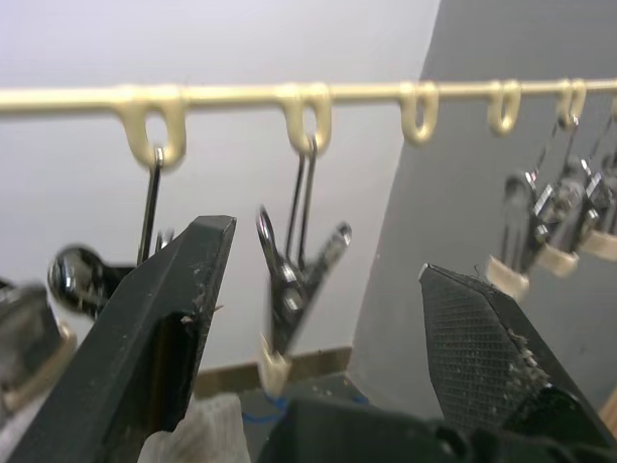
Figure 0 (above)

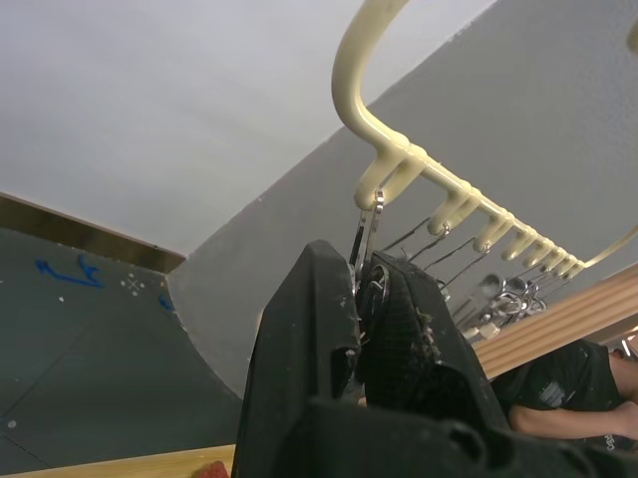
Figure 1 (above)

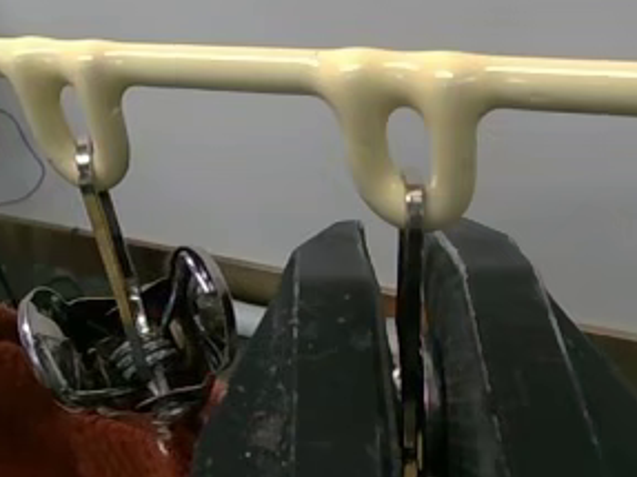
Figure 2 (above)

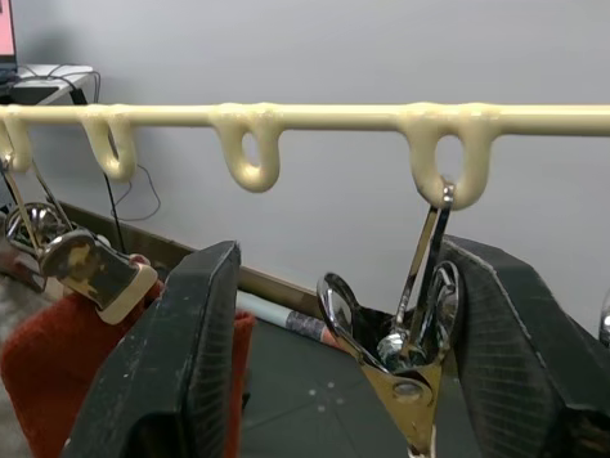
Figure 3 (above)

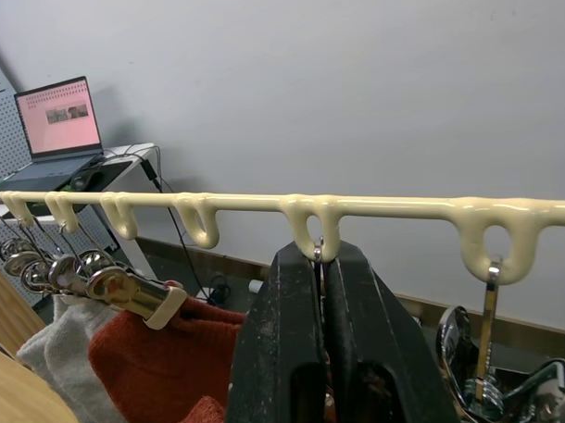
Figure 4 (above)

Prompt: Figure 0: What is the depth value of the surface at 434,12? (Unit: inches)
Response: It's roughly 33 in from the lens.

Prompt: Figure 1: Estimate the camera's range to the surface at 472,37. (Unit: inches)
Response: About 32 in from the camera.

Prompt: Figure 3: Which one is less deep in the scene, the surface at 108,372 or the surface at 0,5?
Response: The surface at 108,372, by the look of it.

